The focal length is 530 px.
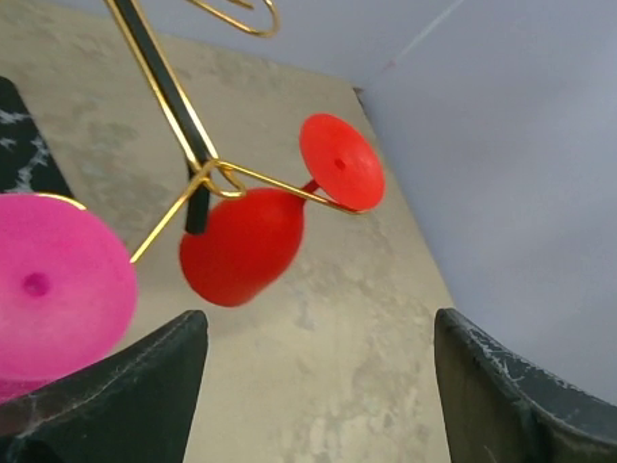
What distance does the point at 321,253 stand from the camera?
756 millimetres

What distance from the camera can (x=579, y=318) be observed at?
79.6 centimetres

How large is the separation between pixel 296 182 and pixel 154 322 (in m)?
0.336

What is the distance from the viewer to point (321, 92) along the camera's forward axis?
0.972m

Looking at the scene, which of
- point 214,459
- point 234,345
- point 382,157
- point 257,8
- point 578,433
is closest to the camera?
point 578,433

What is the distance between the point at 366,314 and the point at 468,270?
0.901ft

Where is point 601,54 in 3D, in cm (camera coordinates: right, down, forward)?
(44.9, -27.1, 76.8)

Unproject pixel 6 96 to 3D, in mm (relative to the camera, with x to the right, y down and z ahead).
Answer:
(-299, -134, 542)

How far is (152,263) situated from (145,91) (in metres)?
0.246

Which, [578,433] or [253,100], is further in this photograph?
[253,100]

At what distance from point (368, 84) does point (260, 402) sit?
2.418ft

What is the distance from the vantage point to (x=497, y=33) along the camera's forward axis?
35.16 inches

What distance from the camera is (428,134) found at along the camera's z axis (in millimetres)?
991

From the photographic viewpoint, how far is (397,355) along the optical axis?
75.3cm

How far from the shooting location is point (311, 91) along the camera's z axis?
95.3 centimetres

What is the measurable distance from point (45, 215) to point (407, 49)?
93.0 centimetres

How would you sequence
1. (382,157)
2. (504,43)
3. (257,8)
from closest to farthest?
(257,8) < (504,43) < (382,157)

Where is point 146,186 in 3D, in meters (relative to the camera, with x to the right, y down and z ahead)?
(-0.185, -0.052, 0.621)

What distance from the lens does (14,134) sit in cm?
52.7

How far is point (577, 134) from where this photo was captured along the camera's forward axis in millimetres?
795

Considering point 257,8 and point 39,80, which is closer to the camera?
point 39,80

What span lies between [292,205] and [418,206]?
2.145 feet
